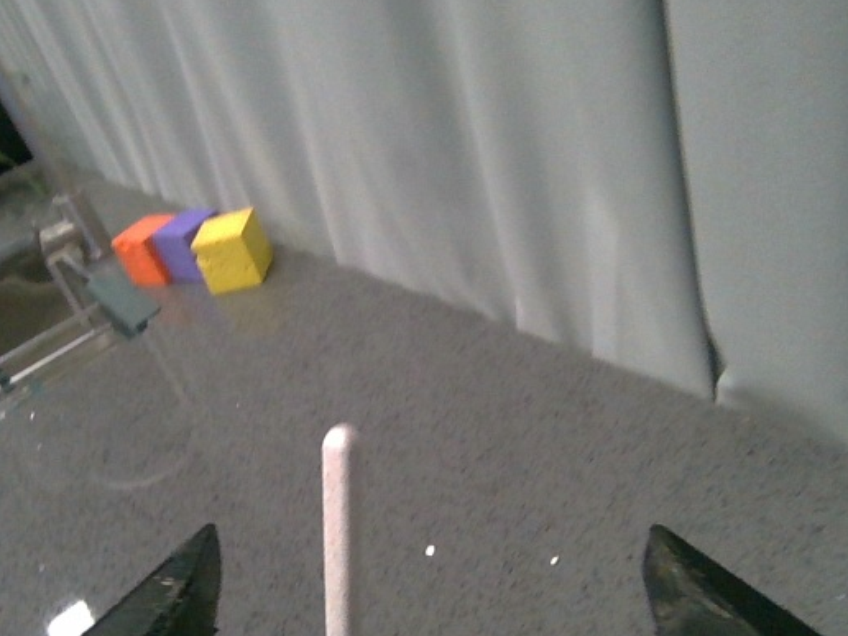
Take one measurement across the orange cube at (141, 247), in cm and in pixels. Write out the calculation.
Physical size ≈ 7.6 cm
Opposite edges: (140, 285), (143, 217)
Size in pixels = √((143 - 140)² + (285 - 217)²) = 68 px
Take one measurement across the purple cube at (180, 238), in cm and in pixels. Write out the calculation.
Physical size ≈ 8.4 cm
Opposite edges: (171, 282), (187, 208)
Size in pixels = √((187 - 171)² + (282 - 208)²) = 76 px
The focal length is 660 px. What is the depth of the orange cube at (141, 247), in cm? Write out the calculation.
Depth = focal length × physical size / size in pixels = 660 × 7.6 / 68 = 73.8 cm
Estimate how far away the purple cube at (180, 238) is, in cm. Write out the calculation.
Depth = focal length × physical size / size in pixels = 660 × 8.4 / 76 = 72.9 cm
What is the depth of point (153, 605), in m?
0.08
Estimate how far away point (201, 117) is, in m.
0.71
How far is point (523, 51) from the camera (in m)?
0.36
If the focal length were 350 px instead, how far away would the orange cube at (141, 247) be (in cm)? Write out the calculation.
Depth = focal length × physical size / size in pixels = 350 × 7.6 / 68 = 39.1 cm
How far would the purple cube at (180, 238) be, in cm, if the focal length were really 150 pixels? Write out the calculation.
Depth = focal length × physical size / size in pixels = 150 × 8.4 / 76 = 16.6 cm
